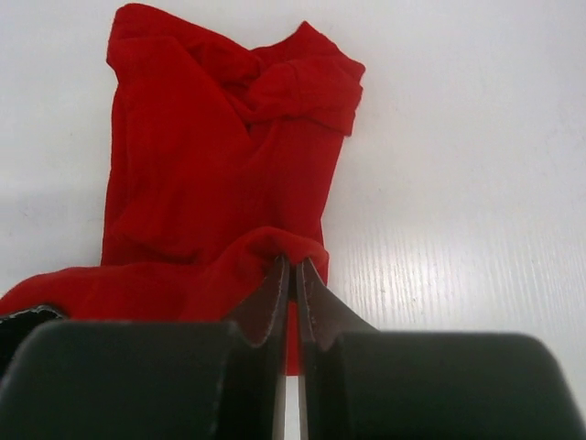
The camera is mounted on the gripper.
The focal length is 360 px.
Need the closer of the surface at <88, 416> and the surface at <235, 34> to the camera.
Answer:
surface at <88, 416>
Estimate depth: the surface at <522, 65>. (Unit: millimetres) Just the number.
Answer:
282
From this vantage point, how far off is the surface at <563, 217>, in millimetres? Just the number.
Answer:
271
Camera-to-surface at <91, 226> range, in millimetres? Just the number.
Answer:
292
Let me know the depth of the surface at <342, 79>. (Unit: millimetres) Just the number.
Answer:
264
Checking: how far is the surface at <441, 246> from my camera right now, in millimetres? Just the number.
Answer:
275
Roughly how far is the surface at <235, 34> from the surface at <563, 217> in the actual scene, in millimetres? Just the number.
Answer:
300
